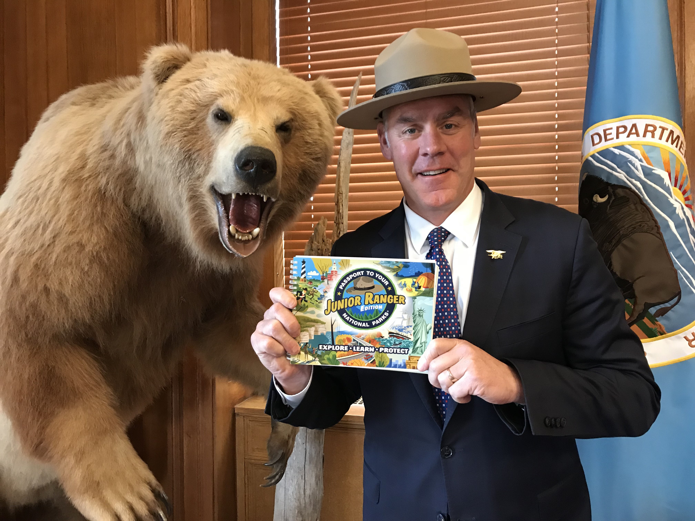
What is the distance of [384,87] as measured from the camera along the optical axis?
1.12 metres

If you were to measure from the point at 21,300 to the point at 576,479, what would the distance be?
51.3 inches

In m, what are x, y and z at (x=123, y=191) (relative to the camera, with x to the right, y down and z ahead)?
(-0.55, -0.17, 1.18)

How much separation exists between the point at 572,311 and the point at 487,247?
23 centimetres

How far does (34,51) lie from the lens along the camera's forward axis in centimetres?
144

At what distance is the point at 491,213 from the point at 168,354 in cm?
102

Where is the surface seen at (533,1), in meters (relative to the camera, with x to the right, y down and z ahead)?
(0.83, -1.15, 2.14)

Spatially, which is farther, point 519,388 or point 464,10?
point 464,10

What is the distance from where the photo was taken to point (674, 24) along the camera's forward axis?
1.77 m

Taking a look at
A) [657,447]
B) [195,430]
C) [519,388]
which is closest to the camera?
[519,388]

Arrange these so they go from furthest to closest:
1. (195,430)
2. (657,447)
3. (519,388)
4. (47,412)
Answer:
(195,430), (657,447), (47,412), (519,388)

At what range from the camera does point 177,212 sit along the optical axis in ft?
3.85

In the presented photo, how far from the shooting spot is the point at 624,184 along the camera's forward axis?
1534mm

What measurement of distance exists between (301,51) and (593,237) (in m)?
1.66

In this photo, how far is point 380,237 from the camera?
48.1 inches

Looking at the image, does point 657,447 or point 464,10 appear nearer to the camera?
point 657,447

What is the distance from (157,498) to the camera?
1130mm

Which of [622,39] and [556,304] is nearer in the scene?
[556,304]

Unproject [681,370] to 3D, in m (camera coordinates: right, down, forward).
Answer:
(1.04, 0.34, 1.49)

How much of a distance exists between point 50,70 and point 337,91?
0.90 m

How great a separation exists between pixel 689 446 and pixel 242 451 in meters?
1.69

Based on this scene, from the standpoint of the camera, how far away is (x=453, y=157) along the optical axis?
107 centimetres

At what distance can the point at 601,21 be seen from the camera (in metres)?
1.66
